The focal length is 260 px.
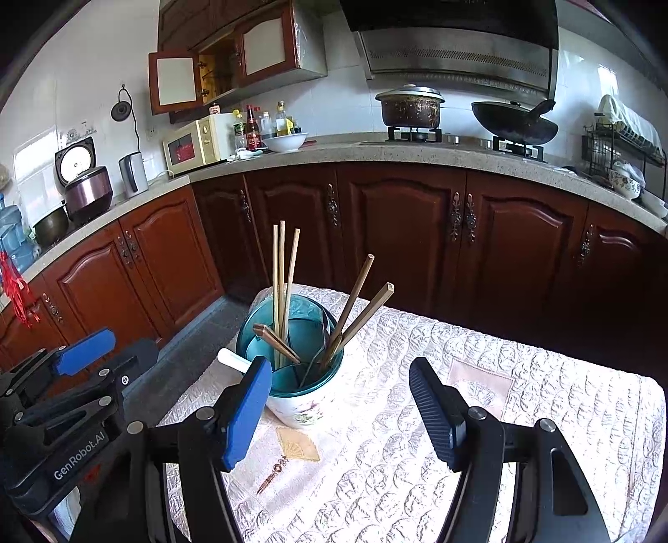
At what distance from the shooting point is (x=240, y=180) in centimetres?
91.6

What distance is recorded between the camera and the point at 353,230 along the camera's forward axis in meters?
0.85

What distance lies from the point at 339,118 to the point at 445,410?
4.673 ft

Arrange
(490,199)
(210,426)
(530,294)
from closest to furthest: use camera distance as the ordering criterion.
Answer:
(210,426) < (490,199) < (530,294)

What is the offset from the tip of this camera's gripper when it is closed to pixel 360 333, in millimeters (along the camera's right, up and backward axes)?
(36, -21, -275)

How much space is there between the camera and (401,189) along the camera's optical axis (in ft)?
2.30

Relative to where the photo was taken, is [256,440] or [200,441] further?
[256,440]

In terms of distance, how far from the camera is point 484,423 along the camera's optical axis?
69mm

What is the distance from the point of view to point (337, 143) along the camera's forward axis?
2.869 ft

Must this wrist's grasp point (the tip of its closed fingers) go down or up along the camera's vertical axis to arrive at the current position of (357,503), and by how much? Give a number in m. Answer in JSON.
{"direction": "down", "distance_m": 0.196}

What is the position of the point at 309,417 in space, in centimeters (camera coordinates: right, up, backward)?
(-3.2, -14.2, -28.1)

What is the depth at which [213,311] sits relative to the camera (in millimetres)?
1395

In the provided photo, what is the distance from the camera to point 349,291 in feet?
3.34

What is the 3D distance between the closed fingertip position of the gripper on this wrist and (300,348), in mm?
205

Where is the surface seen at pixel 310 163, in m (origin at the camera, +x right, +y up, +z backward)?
(-0.083, 0.430, -0.748)

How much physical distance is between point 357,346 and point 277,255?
19.6 cm

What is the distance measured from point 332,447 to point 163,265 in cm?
115.8

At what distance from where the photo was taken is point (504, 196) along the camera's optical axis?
563 millimetres

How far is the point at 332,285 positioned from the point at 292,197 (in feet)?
1.25

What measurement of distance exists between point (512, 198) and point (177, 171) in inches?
67.83

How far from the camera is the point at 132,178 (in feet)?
2.86

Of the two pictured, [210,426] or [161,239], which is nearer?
[210,426]

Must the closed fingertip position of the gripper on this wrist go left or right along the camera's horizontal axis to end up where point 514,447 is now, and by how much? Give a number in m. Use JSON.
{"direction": "right", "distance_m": 0.059}

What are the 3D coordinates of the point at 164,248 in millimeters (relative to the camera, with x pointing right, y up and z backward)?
(-816, 233, -1011)

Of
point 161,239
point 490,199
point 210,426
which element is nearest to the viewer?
point 210,426

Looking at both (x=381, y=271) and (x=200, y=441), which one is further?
(x=381, y=271)

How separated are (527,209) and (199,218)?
138.9 cm
